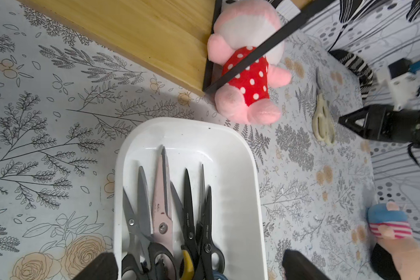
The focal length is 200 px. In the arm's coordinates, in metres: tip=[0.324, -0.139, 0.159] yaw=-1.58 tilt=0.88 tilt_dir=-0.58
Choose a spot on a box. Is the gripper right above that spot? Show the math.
Box: at (252, 165)
Where the gripper would land: (121, 226)
Offset right in the image ≈ 0.137 m
Offset up in the image ≈ 0.064 m
Image right, in the arm's axes = (cos(yaw), sin(yaw)) = (cos(-1.58), sin(-1.58)) = (-0.009, -1.000)
Image up, in the arm's axes = (-sin(yaw), cos(yaw)) = (1.000, -0.009)
Move = offset right × image right + offset up × image up = 0.137 × (-0.009, -1.000) + 0.064 × (1.000, -0.009) = (0.063, -0.138) m
Goal = tip + move = (0.324, -0.139) + (0.063, -0.138) = (0.387, -0.277) m
Distance to move = √(0.063² + (-0.138)²) = 0.152 m
Lined up (within 0.02 m)? 0.152 ≥ 0.02, so no
